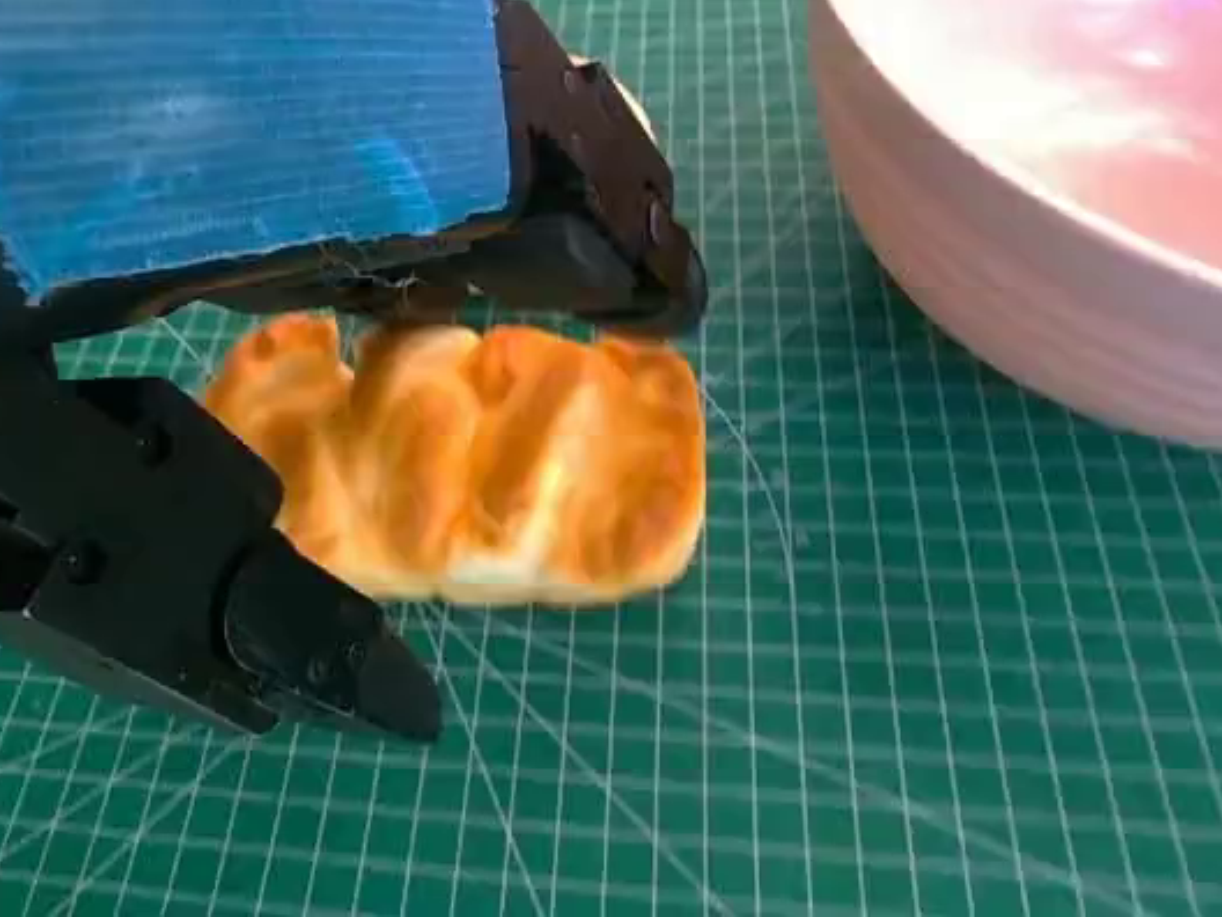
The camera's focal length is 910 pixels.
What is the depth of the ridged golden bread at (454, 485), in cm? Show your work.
Real size ≈ 5.7 cm
Endpoints: (449, 602), (461, 327)
Size in pixels = √((461 - 449)² + (602 - 327)²) = 275 px
Depth = focal length · real size / size in pixels = 910 · 5.7 / 275 = 18.9 cm
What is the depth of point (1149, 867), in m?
0.168
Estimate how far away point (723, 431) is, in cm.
22.7
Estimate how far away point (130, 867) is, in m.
0.186
